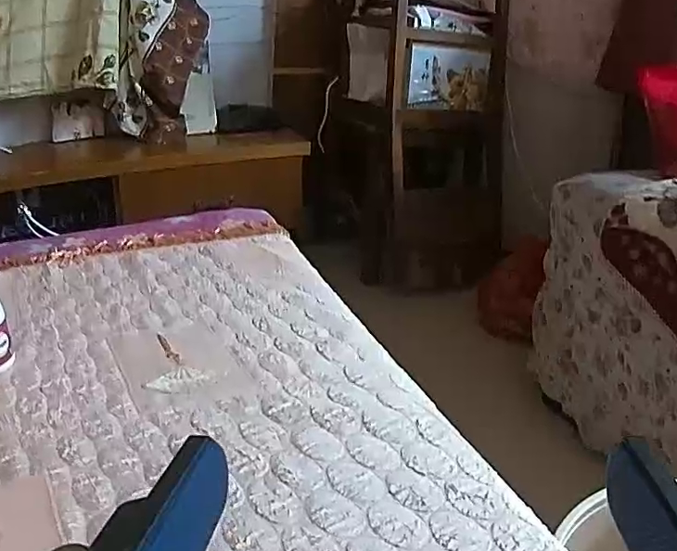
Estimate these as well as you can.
> How far into the scene is point (487, 286), counting from the camera (feet)? A rough figure will do.
5 feet
> what is distance between point (244, 332) and point (352, 250)
Report lengths in feet. A rough figure will do.
4 feet
> Estimate how far from the lens point (10, 161) is. Report lengths in feet. A rough figure will do.
5 feet
> Depth estimate for point (352, 250), please. Report lengths in feet. A rough figure will do.
6 feet
> How far back from the lens is point (366, 79) (feet)? A rough figure will do.
5 feet
> Range to point (244, 332) (feet)? A rough figure will do.
2 feet
